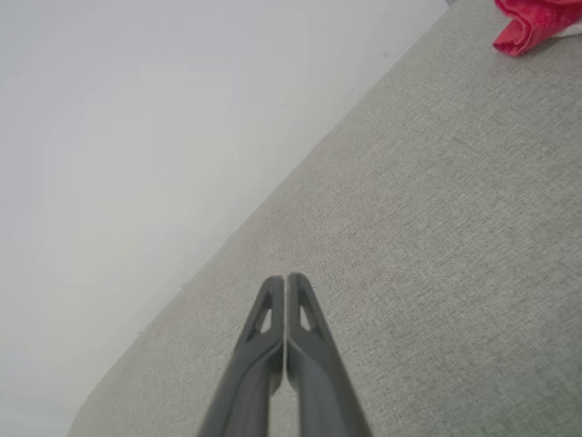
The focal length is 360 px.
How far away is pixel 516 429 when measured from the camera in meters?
0.13

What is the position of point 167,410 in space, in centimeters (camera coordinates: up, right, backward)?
(-17.8, -11.4, -32.0)

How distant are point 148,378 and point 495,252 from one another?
0.38 metres

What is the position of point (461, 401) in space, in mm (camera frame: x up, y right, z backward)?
(-78, 73, -151)

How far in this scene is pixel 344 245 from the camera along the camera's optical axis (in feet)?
0.83

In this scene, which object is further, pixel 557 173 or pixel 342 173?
pixel 342 173

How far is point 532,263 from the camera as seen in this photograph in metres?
0.16

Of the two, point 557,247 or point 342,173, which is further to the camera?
point 342,173

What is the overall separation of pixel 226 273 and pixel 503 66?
0.30 metres

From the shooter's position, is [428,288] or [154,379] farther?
[154,379]

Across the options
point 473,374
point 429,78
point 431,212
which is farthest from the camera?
point 429,78

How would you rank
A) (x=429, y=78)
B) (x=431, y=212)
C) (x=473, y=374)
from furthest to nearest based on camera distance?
(x=429, y=78)
(x=431, y=212)
(x=473, y=374)

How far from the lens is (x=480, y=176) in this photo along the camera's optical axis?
202 mm

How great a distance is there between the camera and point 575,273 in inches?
5.69

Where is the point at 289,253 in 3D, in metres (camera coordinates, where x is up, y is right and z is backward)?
(-0.031, -0.001, -0.304)

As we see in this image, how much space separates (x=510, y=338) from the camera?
150 mm

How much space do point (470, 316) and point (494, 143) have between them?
0.10m

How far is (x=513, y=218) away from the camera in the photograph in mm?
175

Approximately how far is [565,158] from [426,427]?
14.2 centimetres

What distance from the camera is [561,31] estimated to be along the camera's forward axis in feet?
0.67

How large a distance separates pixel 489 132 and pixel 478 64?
79 millimetres

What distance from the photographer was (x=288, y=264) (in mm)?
294

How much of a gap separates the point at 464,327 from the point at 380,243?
76mm
